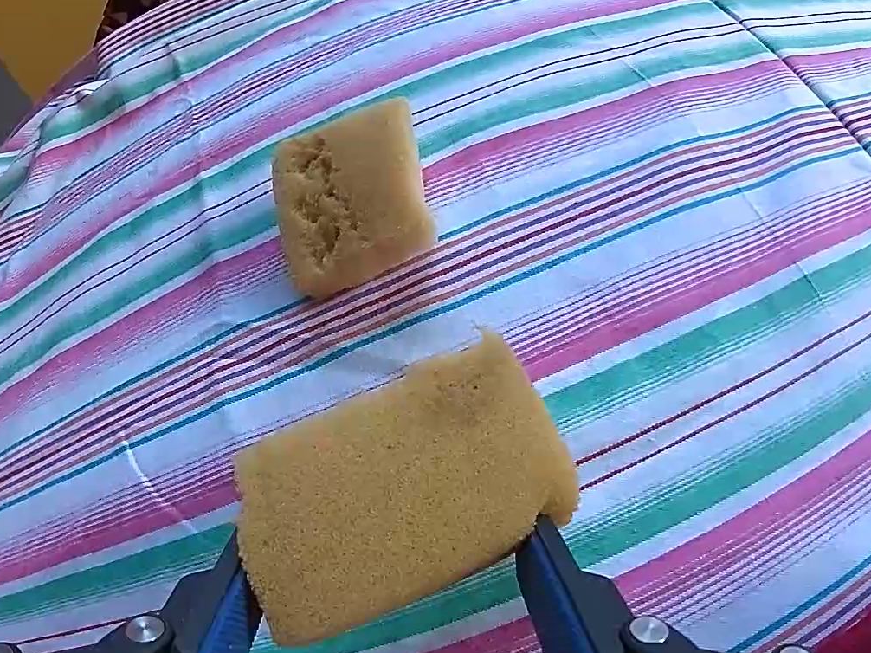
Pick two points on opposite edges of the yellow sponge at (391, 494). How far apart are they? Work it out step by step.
Actual size: about 7.1 cm
Edge pixels: (244, 566), (551, 416)
Size in the image = sqrt((551 - 244)^2 + (566 - 416)^2) = 342 px
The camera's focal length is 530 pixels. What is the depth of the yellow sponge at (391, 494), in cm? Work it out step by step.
Depth = focal length * actual size / size in the image = 530 * 7.1 / 342 = 11.0 cm
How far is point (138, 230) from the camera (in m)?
0.26
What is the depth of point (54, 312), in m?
0.26
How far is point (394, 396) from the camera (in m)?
0.11
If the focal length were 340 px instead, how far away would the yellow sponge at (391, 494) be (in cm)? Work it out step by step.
Depth = focal length * actual size / size in the image = 340 * 7.1 / 342 = 7.1 cm
